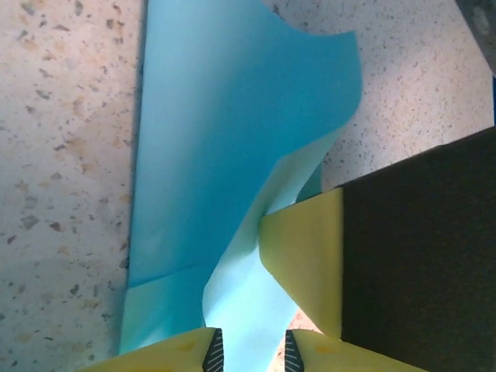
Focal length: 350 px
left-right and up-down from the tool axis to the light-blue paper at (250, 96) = 2 millimetres to the left / 53 millimetres up
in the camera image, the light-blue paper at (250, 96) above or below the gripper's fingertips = above
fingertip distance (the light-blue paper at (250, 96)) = 85 millimetres
